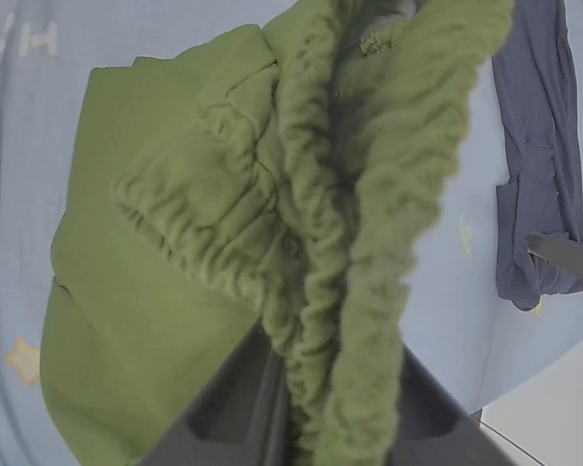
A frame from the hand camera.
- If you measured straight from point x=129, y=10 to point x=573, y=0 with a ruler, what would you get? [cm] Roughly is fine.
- Straight line: 88 centimeters.
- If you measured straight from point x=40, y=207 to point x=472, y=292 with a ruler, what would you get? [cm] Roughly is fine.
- Straight line: 45 centimeters.
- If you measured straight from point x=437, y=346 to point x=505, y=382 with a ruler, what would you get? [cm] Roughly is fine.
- Straight line: 19 centimeters.
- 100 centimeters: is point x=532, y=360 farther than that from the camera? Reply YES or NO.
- NO
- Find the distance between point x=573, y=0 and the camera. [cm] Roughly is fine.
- Its depth is about 49 centimeters.
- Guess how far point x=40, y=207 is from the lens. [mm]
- Looks like 225 millimeters.
